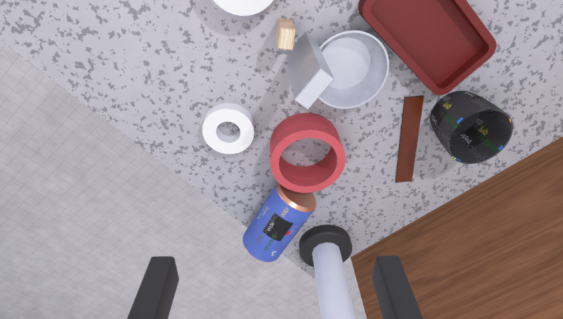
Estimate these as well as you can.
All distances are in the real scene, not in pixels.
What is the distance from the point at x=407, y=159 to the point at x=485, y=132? 10 centimeters
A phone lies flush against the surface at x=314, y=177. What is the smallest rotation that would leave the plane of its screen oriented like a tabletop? 90 degrees
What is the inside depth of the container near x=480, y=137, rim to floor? 6 centimeters
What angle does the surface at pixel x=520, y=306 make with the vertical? 0 degrees
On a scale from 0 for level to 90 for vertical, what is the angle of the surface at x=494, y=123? 87 degrees
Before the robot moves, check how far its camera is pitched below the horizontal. 56 degrees
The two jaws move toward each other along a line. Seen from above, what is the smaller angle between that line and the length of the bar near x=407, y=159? 84 degrees
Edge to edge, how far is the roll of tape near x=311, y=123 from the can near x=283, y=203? 1 centimeter
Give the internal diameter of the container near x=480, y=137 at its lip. 7 centimeters
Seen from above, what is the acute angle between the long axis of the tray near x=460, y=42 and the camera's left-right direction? 42 degrees
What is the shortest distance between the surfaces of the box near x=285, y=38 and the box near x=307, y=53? 1 centimeter
